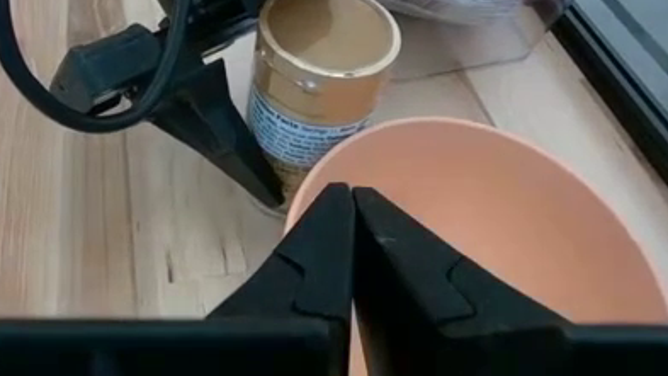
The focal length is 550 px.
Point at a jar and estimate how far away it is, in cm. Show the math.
Pixel: (323, 77)
Edge pixels: (254, 67), (367, 117)
Span in the image = √((367 − 254)² + (117 − 67)²) = 124 px
True span ≈ 5.2 cm
Depth = focal length × true span / span in the image = 550 × 5.2 / 124 = 23.1 cm
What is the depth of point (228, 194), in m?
0.296
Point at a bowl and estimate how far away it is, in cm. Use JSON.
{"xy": [503, 230], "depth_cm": 26.3}
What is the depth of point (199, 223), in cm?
28.3
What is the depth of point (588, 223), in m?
0.238
